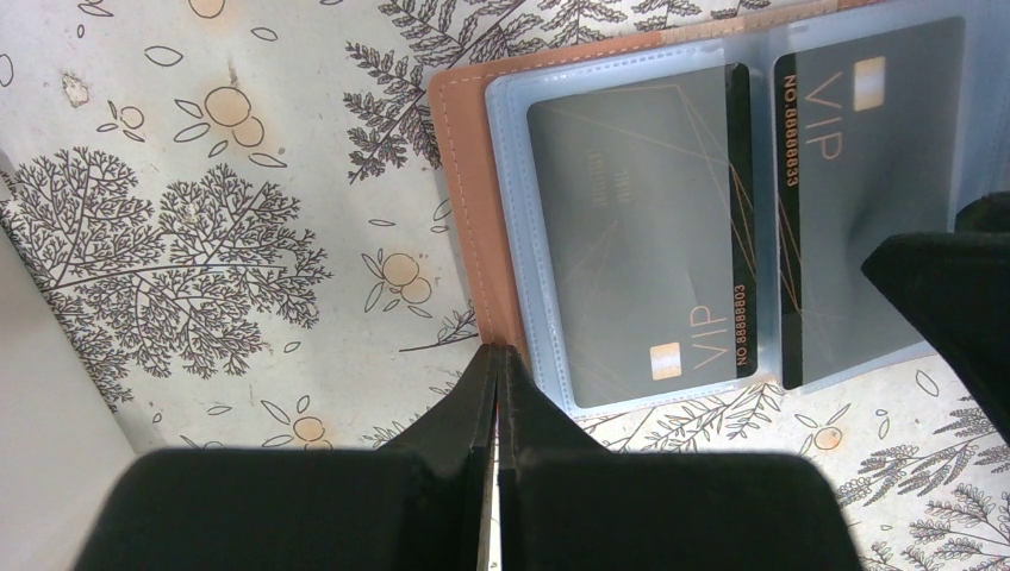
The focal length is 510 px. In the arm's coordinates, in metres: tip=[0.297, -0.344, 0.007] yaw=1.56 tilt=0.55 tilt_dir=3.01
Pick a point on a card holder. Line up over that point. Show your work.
Card holder: pixel (717, 163)
Spot straight below the gripper: (499, 348)
Error right in the picture ≈ 0.053 m
Error up in the picture ≈ 0.055 m
Picture right, in the arm's axes = (cos(yaw), sin(yaw)) = (cos(1.56), sin(1.56)) = (0.011, 1.000)
Picture up, in the arm's axes = (-sin(yaw), cos(yaw)) = (-1.000, 0.011)
Move = error right × picture right + error up × picture up = 0.053 × (0.011, 1.000) + 0.055 × (-1.000, 0.011) = (-0.054, 0.054) m
Target = tip + move = (0.297, -0.344) + (-0.054, 0.054) = (0.243, -0.290) m
Length of the move = √((-0.054)² + 0.054²) = 0.076 m
Already lined up (within 0.02 m)? 0.076 ≥ 0.02, so no
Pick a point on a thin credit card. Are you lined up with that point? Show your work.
Thin credit card: pixel (867, 92)
Spot straight below the gripper: (499, 348)
Error right in the picture ≈ 0.087 m
Error up in the picture ≈ 0.072 m
Picture right, in the arm's axes = (cos(yaw), sin(yaw)) = (cos(1.56), sin(1.56)) = (0.011, 1.000)
Picture up, in the arm's axes = (-sin(yaw), cos(yaw)) = (-1.000, 0.011)
Move = error right × picture right + error up × picture up = 0.087 × (0.011, 1.000) + 0.072 × (-1.000, 0.011) = (-0.071, 0.088) m
Target = tip + move = (0.297, -0.344) + (-0.071, 0.088) = (0.226, -0.256) m
Length of the move = √((-0.071)² + 0.088²) = 0.113 m
Lined up (within 0.02 m)? 0.113 ≥ 0.02, so no
